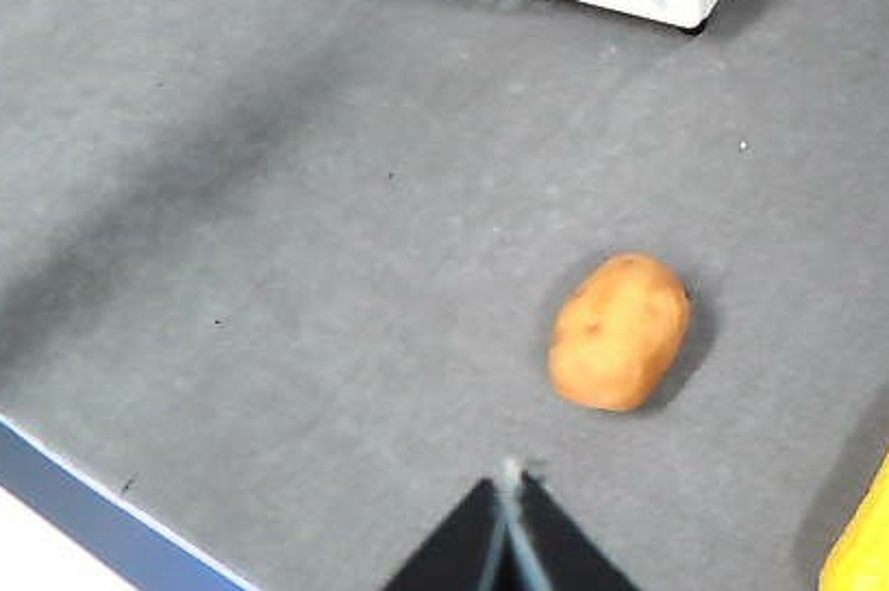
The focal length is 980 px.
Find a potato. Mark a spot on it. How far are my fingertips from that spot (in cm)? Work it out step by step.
Where the fingertips would meet: pixel (509, 500), depth ≈ 13.4 cm
Potato: pixel (620, 327), depth ≈ 48.3 cm
Forward = object depth - fingertip depth = 48.3 - 13.4 = 34.9 cm
Right of the fingertips ≈ 5.4 cm
Down from the fingertips ≈ -1.8 cm
Straight-line distance = √(forward² + right² + down²) = √(34.9² + 5.4² + (-1.8)²) = 35.4 cm
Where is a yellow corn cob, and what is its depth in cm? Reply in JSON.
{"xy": [887, 566], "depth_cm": 41.3}
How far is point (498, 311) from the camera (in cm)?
56.6
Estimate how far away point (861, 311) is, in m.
0.524
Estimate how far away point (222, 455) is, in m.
0.548
